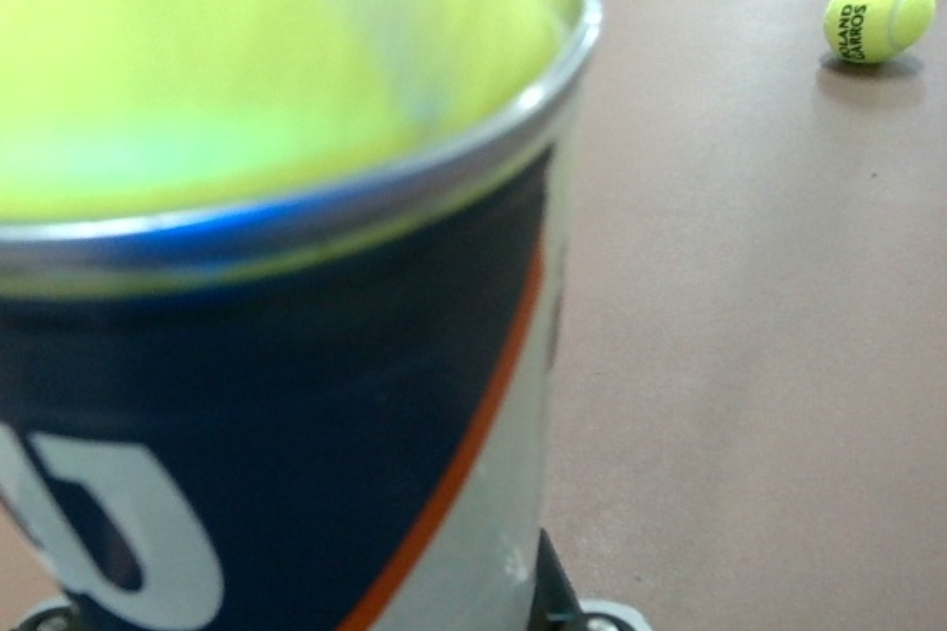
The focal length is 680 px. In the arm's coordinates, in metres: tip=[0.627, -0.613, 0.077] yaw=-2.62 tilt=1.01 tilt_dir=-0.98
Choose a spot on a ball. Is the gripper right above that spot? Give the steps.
Ball: at (182, 37)
Going straight down, the gripper lands at: (353, 578)
Gap right in the picture ~ 0.001 m
Gap up in the picture ~ -0.010 m (measured parallel to the ground, though from here the point appears above the landing spot)
Picture right, in the arm's axes = (cos(yaw), sin(yaw)) = (cos(-2.62), sin(-2.62)) = (-0.867, -0.498)
Picture up, in the arm's axes = (-sin(yaw), cos(yaw)) = (0.498, -0.867)
Move = gap right * picture right + gap up * picture up = 0.001 * (-0.867, -0.498) + (-0.010) * (0.498, -0.867) = (-0.006, 0.008) m
New position = tip + move = (0.627, -0.613) + (-0.006, 0.008) = (0.621, -0.605) m
Distance to move = sqrt((-0.006)**2 + 0.008**2) = 0.010 m
Lined up (within 0.02 m)? 0.010 < 0.02, so yes
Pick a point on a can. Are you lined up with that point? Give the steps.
Can: at (323, 420)
Going straight down, the gripper lands at: (353, 578)
Gap right in the picture ~ 0.015 m (measured parallel to the ground, though from here the point appears left of the landing spot)
Gap up in the picture ~ -0.044 m (measured parallel to the ground, though from here the point appears above the landing spot)
Picture right, in the arm's axes = (cos(yaw), sin(yaw)) = (cos(-2.62), sin(-2.62)) = (-0.867, -0.498)
Picture up, in the arm's axes = (-sin(yaw), cos(yaw)) = (0.498, -0.867)
Move = gap right * picture right + gap up * picture up = 0.015 * (-0.867, -0.498) + (-0.044) * (0.498, -0.867) = (-0.035, 0.031) m
New position = tip + move = (0.627, -0.613) + (-0.035, 0.031) = (0.592, -0.582) m
Distance to move = sqrt((-0.035)**2 + 0.031**2) = 0.047 m
Lined up (within 0.02 m)? 0.047 >= 0.02, so no
